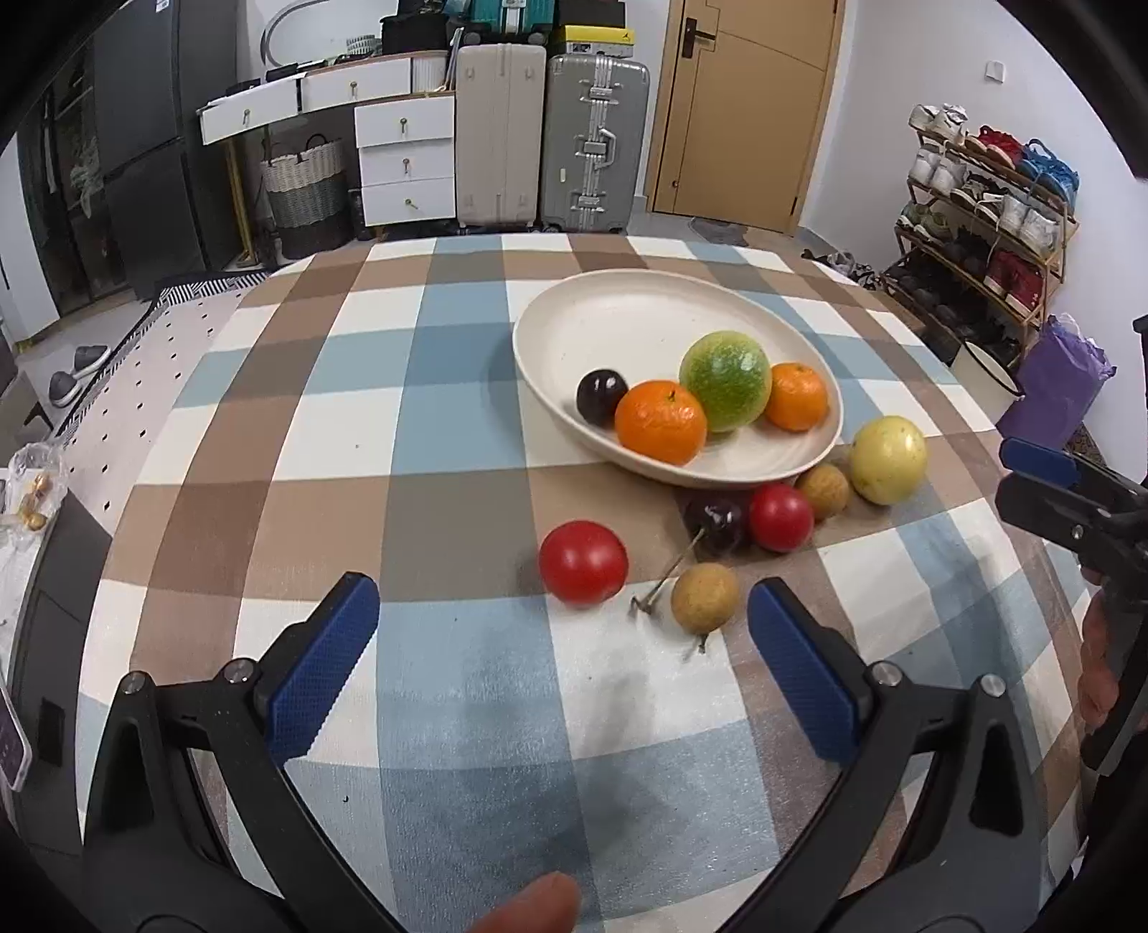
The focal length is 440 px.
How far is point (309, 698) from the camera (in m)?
0.067
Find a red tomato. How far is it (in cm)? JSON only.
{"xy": [583, 562], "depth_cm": 15.1}
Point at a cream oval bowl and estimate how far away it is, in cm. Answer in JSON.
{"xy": [636, 322], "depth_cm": 30.2}
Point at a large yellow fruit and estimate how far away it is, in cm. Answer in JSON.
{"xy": [890, 451], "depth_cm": 18.2}
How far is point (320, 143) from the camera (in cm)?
149.9
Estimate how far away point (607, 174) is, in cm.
146.8
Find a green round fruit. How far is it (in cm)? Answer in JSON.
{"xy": [723, 370], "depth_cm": 20.4}
